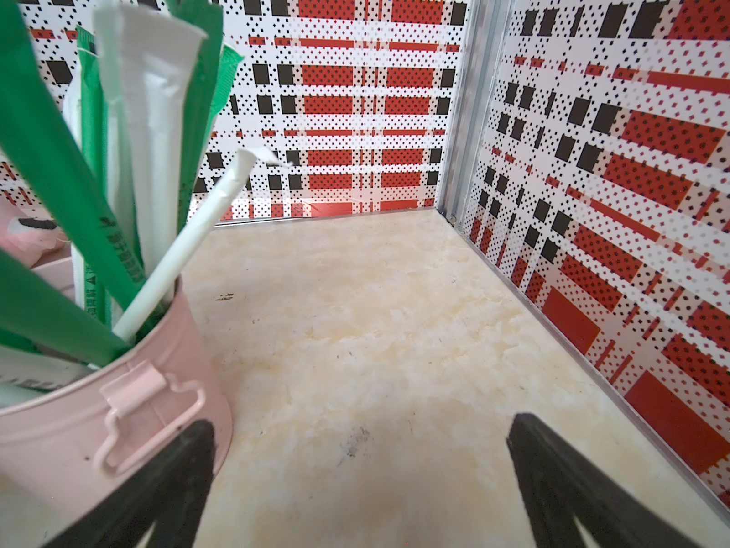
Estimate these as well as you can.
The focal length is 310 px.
depth reading for point (324, 527) = 7 inches
the pink straw cup at (75, 418) compared to point (280, 255), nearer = the pink straw cup at (75, 418)
point (331, 254) distance from viewpoint = 15 inches
